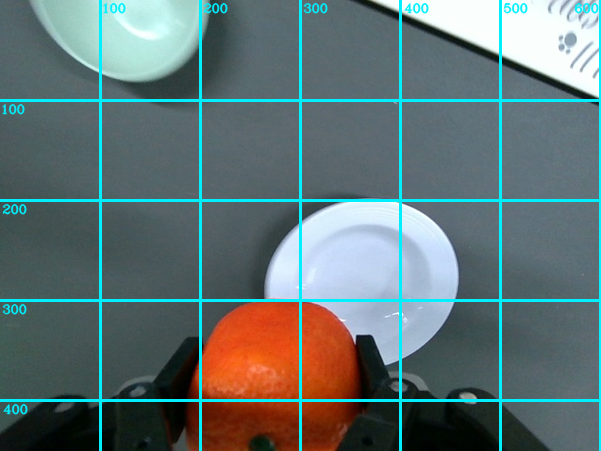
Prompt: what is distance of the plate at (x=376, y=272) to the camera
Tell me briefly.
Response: Depth: 0.438 m.

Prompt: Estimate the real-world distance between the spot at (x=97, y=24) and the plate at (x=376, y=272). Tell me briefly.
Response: I'd say 0.380 m.

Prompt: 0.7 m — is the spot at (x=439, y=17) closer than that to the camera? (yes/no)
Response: yes

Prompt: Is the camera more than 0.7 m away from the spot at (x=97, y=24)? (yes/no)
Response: no

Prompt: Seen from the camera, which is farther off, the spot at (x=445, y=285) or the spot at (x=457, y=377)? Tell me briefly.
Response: The spot at (x=457, y=377).

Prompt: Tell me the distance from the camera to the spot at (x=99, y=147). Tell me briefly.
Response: It's about 0.378 m away.

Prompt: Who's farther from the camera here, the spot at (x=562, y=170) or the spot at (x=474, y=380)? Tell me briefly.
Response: The spot at (x=474, y=380) is the more distant one.

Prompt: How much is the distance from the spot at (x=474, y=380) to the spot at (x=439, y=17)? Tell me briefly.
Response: I get 0.472 m.

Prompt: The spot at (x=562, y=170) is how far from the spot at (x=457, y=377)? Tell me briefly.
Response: I get 0.308 m.

